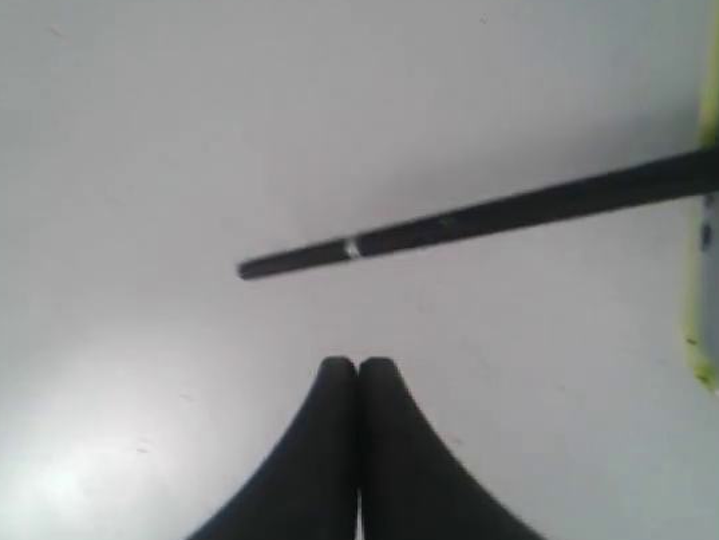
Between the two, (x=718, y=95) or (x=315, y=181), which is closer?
(x=718, y=95)

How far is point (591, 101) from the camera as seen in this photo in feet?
0.651

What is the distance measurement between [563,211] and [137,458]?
27.0 cm

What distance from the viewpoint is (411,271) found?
0.245 meters

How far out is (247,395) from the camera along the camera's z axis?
0.307 m

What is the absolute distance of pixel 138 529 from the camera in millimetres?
372

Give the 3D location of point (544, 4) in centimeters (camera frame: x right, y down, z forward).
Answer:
(5.7, -8.2, 20.1)

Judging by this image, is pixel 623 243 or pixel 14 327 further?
pixel 14 327

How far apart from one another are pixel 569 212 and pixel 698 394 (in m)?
0.064

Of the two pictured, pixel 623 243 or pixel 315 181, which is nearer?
pixel 623 243

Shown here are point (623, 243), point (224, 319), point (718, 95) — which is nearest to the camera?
point (718, 95)

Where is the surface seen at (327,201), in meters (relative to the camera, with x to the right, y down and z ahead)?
(-0.013, -0.027, 0.262)

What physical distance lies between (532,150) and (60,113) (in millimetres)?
267

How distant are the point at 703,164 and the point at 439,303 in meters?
0.099

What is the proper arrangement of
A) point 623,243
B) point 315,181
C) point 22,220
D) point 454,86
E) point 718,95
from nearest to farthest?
point 718,95 → point 623,243 → point 454,86 → point 315,181 → point 22,220

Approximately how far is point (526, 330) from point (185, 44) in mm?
195

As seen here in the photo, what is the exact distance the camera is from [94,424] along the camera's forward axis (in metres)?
0.381

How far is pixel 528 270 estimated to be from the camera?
22.0 centimetres

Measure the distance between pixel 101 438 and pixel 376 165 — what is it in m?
0.243

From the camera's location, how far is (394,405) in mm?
98

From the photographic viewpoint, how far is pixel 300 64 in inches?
10.17

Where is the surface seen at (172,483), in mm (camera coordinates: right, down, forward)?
(-97, 109, 349)

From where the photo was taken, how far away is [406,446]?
0.286ft
